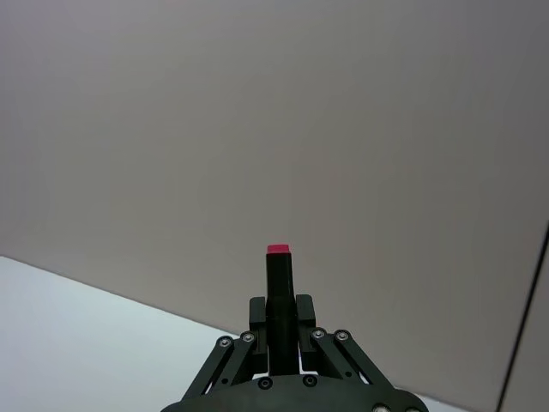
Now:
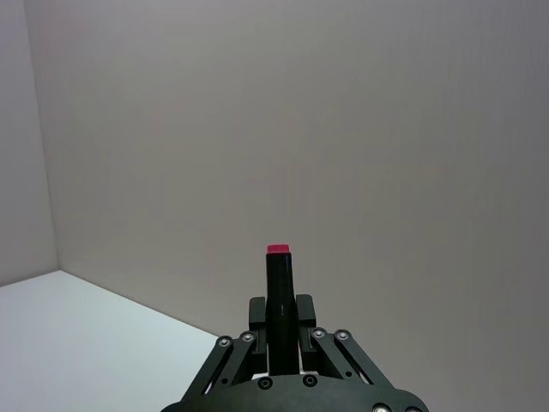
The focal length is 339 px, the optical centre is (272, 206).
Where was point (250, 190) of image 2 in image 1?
[178, 177]
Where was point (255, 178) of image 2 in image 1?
[181, 164]
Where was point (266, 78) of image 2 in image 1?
[183, 67]
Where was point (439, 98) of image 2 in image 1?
[340, 97]
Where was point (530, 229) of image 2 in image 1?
[411, 214]
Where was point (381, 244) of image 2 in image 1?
[297, 226]
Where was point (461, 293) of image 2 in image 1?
[362, 266]
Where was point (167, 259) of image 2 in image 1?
[105, 241]
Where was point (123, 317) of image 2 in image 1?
[67, 298]
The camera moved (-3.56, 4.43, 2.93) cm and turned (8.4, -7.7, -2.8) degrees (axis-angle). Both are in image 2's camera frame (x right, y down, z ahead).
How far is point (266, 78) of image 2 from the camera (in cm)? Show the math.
Same point in image 1: (183, 67)
Lens distortion: small
Without the rotation = (183, 67) rotated by (-8.4, 7.7, 2.8) degrees = (239, 122)
Disparity in y = 122 - 78 = 44 px
Pixels from centre = 122 - 206 = -84 px
Depth = (focal length * move down - pixels from centre * move ahead) / disparity = (339 * 4.43 - (-84) * 2.93) / 44 = (1501.77 - (-246.12)) / 44 = 1747.89 / 44 = 39.7 cm
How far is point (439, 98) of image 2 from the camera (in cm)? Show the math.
Same point in image 1: (340, 97)
Lens distortion: small
Without the rotation = (340, 97) rotated by (-8.4, 7.7, 2.8) degrees = (390, 151)
Disparity in y = 151 - 98 = 53 px
Pixels from centre = 151 - 206 = -55 px
Depth = (focal length * move down - pixels from centre * move ahead) / disparity = (339 * 4.43 - (-55) * 2.93) / 53 = (1501.77 - (-161.15)) / 53 = 1662.92 / 53 = 31.4 cm
